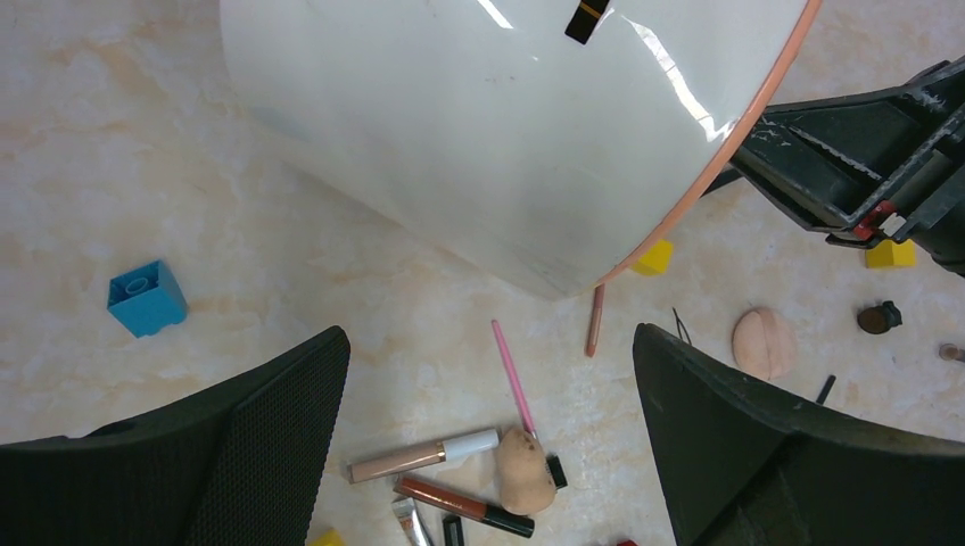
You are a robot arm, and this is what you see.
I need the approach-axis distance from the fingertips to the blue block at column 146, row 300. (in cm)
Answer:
Roughly 9.7 cm
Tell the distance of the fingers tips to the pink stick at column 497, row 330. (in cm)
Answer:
Roughly 22.1 cm
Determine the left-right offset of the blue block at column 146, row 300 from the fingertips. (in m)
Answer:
0.210 m left
